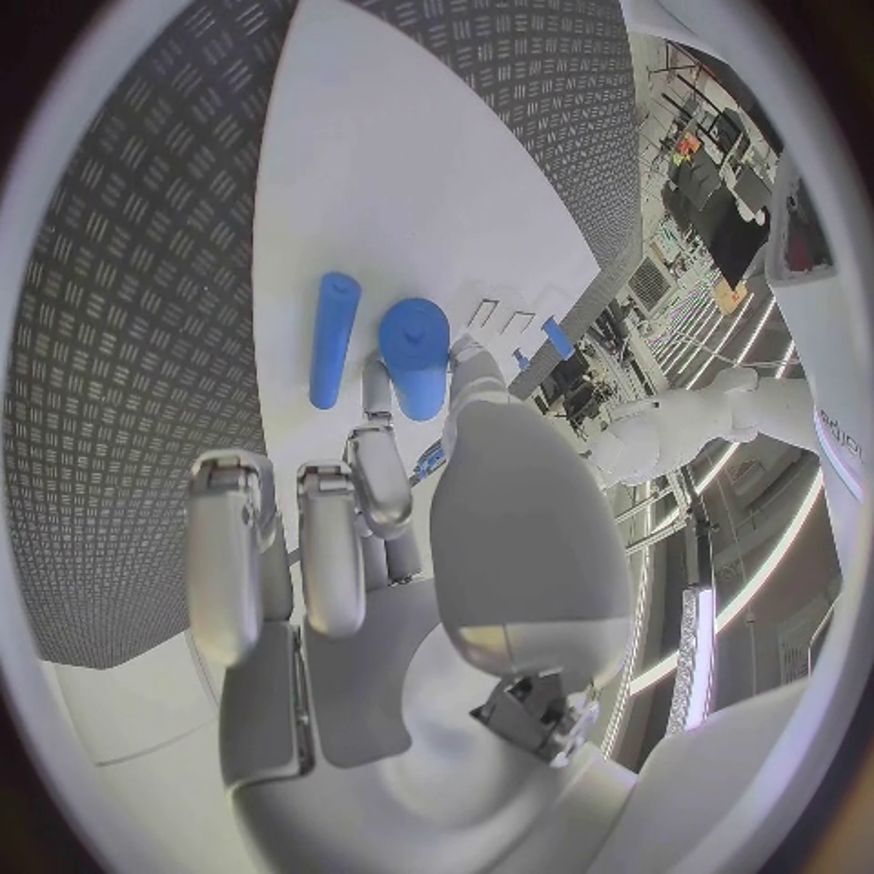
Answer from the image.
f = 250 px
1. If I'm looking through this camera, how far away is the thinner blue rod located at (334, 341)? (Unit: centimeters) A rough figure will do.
8 cm
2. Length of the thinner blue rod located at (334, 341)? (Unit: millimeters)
49 mm
